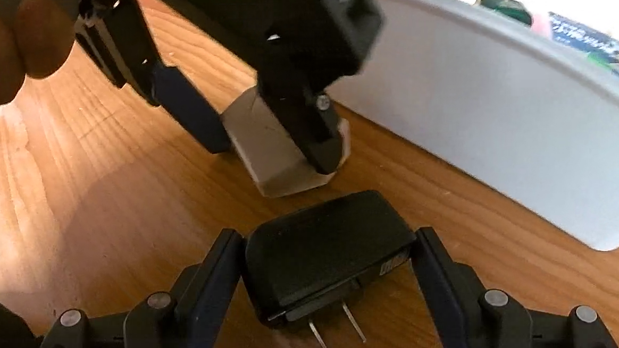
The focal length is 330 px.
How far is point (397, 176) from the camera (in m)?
0.15
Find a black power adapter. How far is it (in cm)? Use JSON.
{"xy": [310, 259], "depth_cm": 9.9}
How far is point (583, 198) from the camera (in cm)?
10.3
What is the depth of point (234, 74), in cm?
20.9
